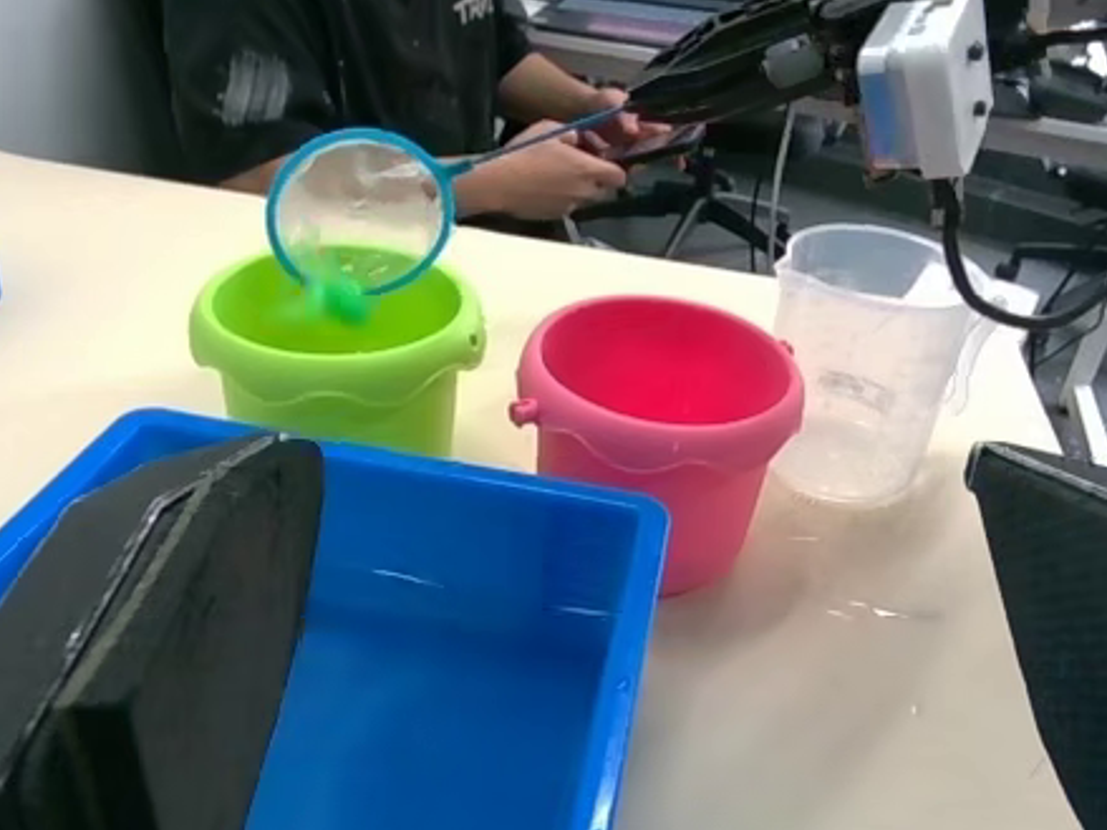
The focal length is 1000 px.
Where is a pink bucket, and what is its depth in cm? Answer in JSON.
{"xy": [659, 397], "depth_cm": 43.9}
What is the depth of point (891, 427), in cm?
45.3
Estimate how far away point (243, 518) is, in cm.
7.4
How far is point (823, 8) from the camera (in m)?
0.321
